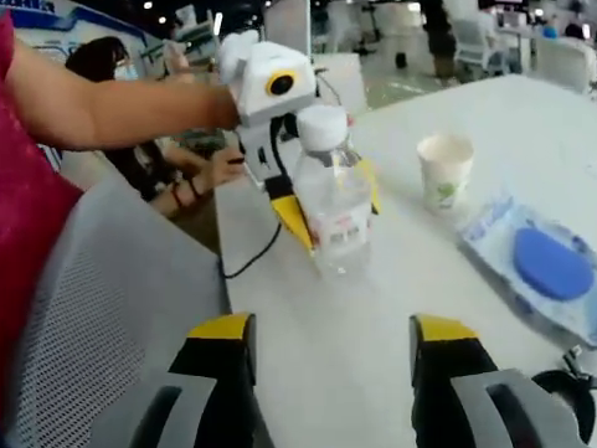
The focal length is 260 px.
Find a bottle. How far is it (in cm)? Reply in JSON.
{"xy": [330, 188], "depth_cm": 18.3}
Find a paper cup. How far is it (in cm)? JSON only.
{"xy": [446, 154], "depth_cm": 29.9}
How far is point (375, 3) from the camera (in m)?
3.854
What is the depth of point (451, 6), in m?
2.238
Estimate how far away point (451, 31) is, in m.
2.597
